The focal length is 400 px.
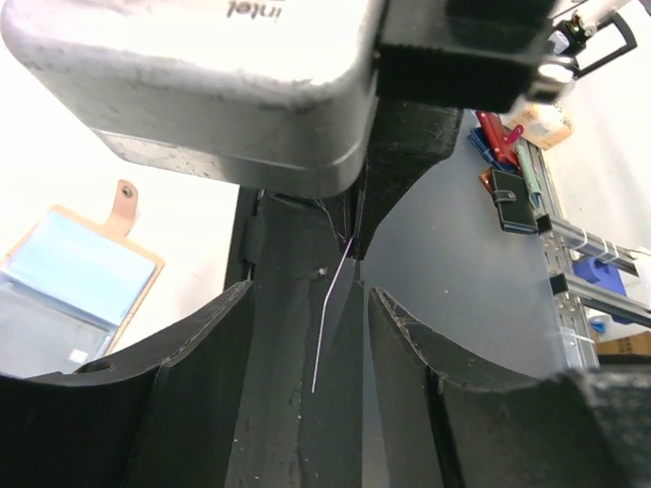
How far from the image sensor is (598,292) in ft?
2.244

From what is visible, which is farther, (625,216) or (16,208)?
(625,216)

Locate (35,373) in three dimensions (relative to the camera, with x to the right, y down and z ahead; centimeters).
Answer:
(-20.8, 9.0, 28.6)

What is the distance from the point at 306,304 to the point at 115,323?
18.1 centimetres

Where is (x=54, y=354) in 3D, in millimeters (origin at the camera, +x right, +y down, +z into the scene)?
(-201, 79, 295)

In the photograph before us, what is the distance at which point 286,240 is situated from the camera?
44.4 cm

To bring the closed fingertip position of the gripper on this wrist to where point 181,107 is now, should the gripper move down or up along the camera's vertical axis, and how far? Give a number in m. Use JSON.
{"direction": "up", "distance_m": 0.032}

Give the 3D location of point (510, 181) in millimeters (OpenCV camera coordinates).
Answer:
(314, -113, 670)

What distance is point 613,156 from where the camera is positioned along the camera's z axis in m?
2.148

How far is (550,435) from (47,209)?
0.399 meters

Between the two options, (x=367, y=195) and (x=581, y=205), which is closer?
(x=367, y=195)

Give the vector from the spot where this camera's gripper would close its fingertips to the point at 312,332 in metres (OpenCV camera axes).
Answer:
(-0.006, 0.070, 0.264)

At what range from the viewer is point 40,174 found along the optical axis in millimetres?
346

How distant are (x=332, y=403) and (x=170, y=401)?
1.132 feet

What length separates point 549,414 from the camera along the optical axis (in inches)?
1.39

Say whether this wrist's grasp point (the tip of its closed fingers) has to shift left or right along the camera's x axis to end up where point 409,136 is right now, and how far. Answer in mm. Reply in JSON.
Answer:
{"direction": "right", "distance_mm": 25}

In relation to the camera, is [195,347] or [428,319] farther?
[428,319]

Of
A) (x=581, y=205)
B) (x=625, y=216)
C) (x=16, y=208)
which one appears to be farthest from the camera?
(x=581, y=205)

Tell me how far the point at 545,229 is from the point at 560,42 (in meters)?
0.314

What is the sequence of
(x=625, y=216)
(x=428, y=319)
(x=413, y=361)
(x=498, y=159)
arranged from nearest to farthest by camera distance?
(x=413, y=361)
(x=428, y=319)
(x=498, y=159)
(x=625, y=216)

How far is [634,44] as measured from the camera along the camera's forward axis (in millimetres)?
1486

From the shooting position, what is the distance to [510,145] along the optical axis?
72.0 centimetres

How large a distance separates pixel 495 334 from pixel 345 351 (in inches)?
9.74

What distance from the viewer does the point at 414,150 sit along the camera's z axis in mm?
94

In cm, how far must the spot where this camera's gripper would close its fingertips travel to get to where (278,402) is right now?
25.3

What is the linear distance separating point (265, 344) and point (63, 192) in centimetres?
22.7

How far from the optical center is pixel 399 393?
0.085 meters
